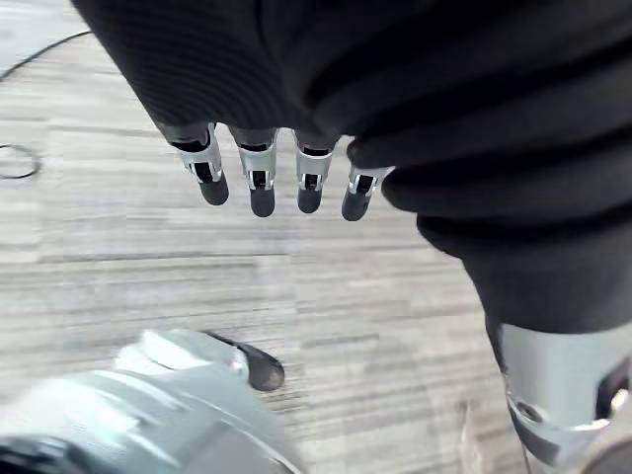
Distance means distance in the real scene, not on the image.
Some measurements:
The Euclidean distance from the spot at (137, 218) to the spot at (118, 267) measures 4 inches.
The real-world distance between the spot at (364, 299) and the spot at (34, 328) is approximately 24 inches.
The spot at (170, 300) lies at roughly 22 inches from the camera.
The distance between the lens and the spot at (294, 359) is 23 inches.
The camera is separated from the spot at (364, 299) by 25 inches.
By my estimate, the spot at (445, 309) is 27 inches from the camera.
Looking through the camera, the spot at (118, 267) is about 22 inches away.
